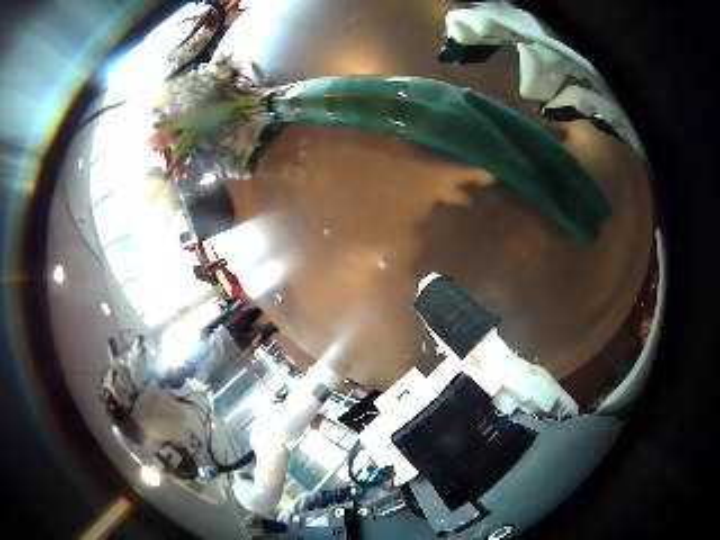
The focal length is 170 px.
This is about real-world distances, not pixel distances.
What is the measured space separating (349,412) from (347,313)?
1.390ft

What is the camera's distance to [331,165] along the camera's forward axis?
0.449 ft

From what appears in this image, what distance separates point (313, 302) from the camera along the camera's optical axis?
0.887ft

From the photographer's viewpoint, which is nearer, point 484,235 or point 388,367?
point 484,235

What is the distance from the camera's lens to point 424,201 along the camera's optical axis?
11.2 centimetres

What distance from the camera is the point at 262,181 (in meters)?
0.20

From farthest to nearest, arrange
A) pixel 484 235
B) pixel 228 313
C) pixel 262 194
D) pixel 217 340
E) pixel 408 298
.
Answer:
pixel 228 313 > pixel 217 340 > pixel 262 194 > pixel 408 298 > pixel 484 235

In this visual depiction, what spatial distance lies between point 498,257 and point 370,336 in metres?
0.19

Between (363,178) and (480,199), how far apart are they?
0.09 meters

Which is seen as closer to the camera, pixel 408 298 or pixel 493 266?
pixel 493 266

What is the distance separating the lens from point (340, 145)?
12.3 cm

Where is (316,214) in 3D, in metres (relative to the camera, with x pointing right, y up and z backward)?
(-0.041, 0.055, -0.176)

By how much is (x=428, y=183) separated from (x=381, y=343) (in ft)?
0.67

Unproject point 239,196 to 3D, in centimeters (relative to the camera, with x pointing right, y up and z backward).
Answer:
(-20.5, 12.3, -25.5)

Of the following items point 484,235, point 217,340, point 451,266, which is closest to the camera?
point 484,235

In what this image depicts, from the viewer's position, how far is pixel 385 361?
24.2 centimetres

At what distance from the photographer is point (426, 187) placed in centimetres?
10.7

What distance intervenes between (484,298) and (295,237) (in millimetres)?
218

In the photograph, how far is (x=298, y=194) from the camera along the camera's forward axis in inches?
6.91

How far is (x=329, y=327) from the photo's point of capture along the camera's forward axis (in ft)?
0.93

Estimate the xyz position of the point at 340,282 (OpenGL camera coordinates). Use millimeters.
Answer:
(-17, -20, -207)

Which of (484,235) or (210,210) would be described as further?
(210,210)

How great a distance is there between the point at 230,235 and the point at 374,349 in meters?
0.41
